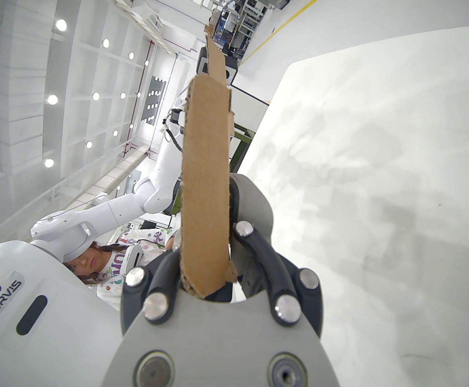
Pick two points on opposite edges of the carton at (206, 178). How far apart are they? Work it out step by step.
True size ≈ 9.8 cm
Edges: (205, 73), (208, 295)
Size in the image = √((208 - 205)² + (295 - 73)²) = 222 px
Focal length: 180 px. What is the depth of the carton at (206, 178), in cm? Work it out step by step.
Depth = focal length · true size / size in the image = 180 · 9.8 / 222 = 7.9 cm
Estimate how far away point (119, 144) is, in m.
6.162
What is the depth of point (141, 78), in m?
5.831
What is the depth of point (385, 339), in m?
0.149
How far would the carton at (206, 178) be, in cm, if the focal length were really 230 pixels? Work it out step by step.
Depth = focal length · true size / size in the image = 230 · 9.8 / 222 = 10.2 cm
